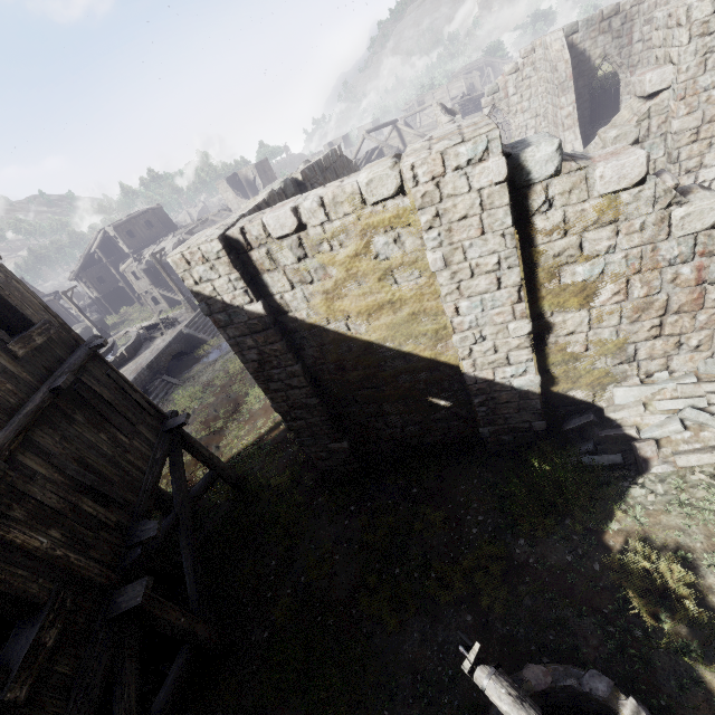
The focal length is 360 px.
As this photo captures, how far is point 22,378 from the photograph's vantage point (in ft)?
21.5

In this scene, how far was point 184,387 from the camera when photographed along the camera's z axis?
20.8 m

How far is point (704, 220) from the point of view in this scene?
202 inches

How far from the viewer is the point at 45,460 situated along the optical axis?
241 inches

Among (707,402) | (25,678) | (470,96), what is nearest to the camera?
(25,678)

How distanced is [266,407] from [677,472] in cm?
1446

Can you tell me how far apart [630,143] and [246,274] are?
9665mm

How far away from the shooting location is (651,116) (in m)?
8.34

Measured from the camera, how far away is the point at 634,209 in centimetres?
520

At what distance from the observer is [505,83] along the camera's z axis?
1925cm

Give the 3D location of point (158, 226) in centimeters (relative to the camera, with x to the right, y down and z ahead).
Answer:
(-2352, -1548, 4216)

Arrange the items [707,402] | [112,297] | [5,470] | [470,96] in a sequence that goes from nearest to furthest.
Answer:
[5,470], [707,402], [470,96], [112,297]

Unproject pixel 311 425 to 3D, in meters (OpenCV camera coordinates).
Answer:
(-1.18, 1.72, 9.12)

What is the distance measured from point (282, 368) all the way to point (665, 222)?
282 inches

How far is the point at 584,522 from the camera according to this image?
6.12m

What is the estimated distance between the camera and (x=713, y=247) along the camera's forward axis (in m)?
5.34

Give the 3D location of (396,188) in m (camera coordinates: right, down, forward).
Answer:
(0.59, -2.61, 5.52)

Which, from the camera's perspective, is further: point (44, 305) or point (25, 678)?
point (44, 305)

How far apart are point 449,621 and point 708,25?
12.5 m

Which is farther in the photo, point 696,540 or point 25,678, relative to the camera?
point 696,540

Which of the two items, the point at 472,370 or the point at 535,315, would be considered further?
the point at 472,370

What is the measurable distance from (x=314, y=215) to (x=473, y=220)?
101 inches

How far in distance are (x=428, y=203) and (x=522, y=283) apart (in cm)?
202
